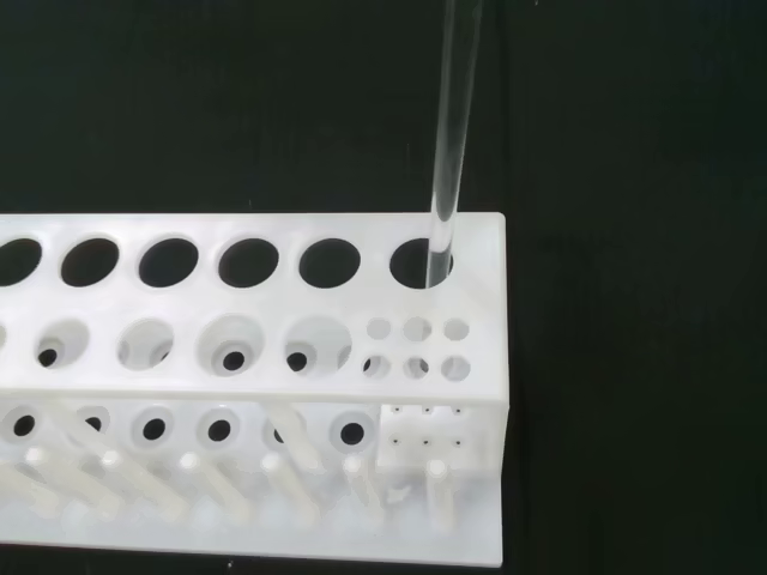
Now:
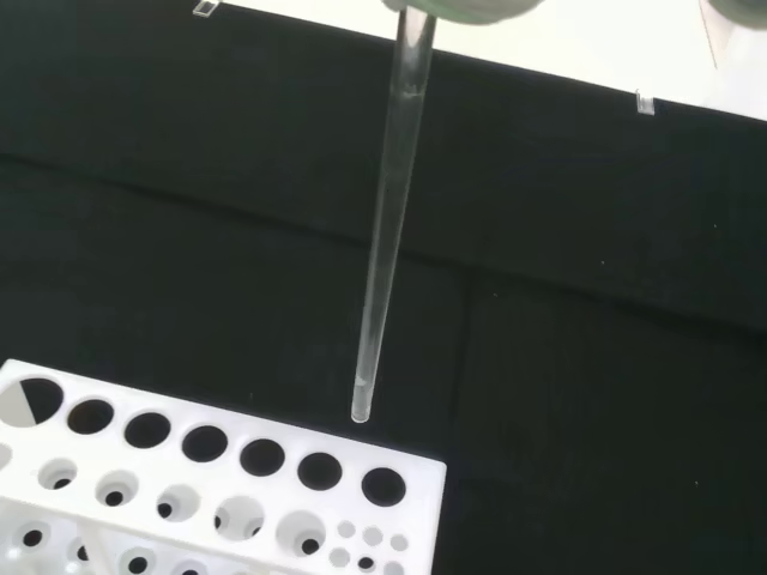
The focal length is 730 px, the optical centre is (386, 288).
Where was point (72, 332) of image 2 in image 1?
[23, 180]
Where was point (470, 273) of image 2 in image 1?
out of view
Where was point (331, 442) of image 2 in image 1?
[341, 222]
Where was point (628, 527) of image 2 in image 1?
out of view
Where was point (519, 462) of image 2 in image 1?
[611, 204]
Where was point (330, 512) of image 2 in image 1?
[352, 311]
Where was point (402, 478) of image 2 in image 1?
[444, 246]
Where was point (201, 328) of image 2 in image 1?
[175, 140]
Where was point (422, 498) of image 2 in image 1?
[478, 265]
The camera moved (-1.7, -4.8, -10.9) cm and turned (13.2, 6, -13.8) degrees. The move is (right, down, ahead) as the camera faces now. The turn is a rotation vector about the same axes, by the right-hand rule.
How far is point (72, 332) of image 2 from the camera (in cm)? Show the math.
Same point in image 1: (23, 180)
Lens distortion: small
Without the rotation = (23, 180) rotated by (-13.2, -6, 13.8) degrees = (-50, 250)
Shift in x = -50 - 72 = -122 px
Pixels from centre = -50 - 386 = -436 px
Depth = (focal length * move right - pixels from centre * move ahead) / shift = (730 * (-1.7) - (-436) * (-10.9)) / (-122) = (-1241 - 4752.4) / (-122) = -5993.4 / (-122) = 49.1 cm
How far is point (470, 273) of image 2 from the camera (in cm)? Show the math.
Same point in image 1: out of view, so can't triangulate
Depth: about 58.7 cm
